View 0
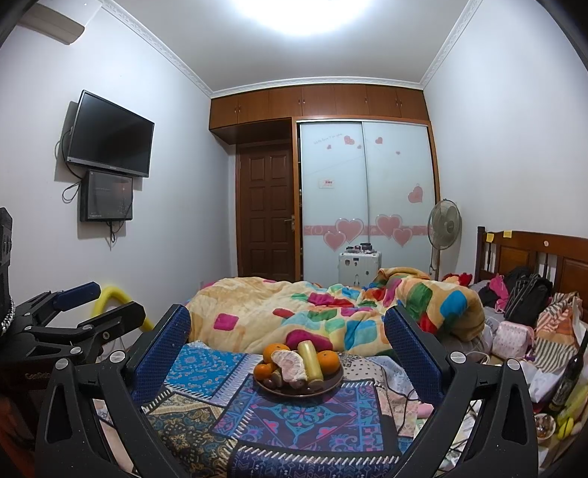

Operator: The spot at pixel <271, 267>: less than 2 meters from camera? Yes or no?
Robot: No.
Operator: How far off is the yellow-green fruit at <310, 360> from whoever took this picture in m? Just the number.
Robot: 0.43
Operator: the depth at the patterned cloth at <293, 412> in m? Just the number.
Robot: 0.33
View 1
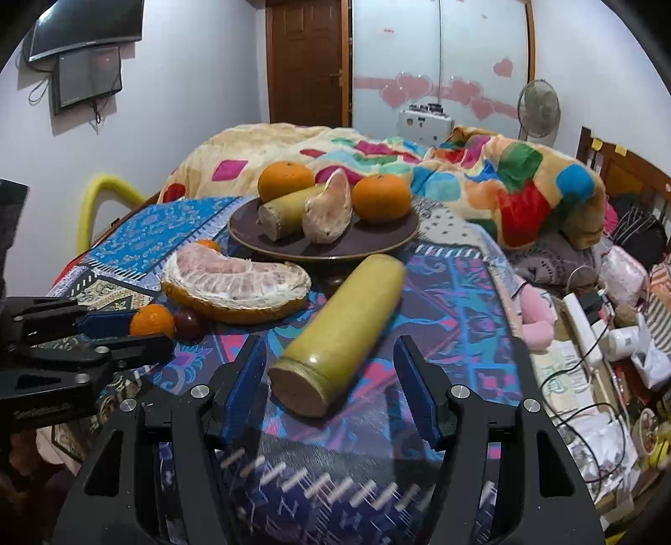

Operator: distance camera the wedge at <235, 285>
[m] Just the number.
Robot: 0.16
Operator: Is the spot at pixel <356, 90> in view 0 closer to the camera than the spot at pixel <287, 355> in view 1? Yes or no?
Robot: No.
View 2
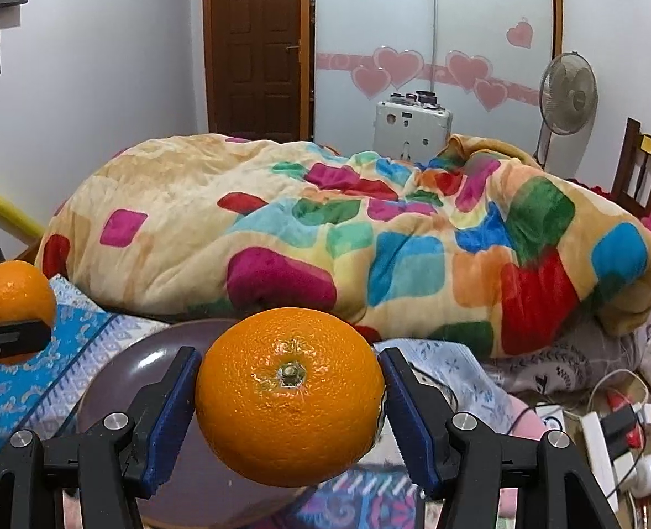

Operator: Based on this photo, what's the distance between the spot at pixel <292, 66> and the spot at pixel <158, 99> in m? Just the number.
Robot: 1.00
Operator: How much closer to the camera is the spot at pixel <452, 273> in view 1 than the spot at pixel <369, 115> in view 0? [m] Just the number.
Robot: 1.95
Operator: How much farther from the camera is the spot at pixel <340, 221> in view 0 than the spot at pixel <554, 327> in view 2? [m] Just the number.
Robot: 1.90
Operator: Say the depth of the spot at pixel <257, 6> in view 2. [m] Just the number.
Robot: 1.99
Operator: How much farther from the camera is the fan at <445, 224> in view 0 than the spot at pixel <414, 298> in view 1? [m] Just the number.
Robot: 1.45
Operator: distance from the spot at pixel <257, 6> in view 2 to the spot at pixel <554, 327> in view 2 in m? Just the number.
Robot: 2.69
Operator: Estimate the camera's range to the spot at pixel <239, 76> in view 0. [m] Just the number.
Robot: 2.08
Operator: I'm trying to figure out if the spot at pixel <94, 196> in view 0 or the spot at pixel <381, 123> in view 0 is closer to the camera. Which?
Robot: spot at pixel <94, 196> in view 0
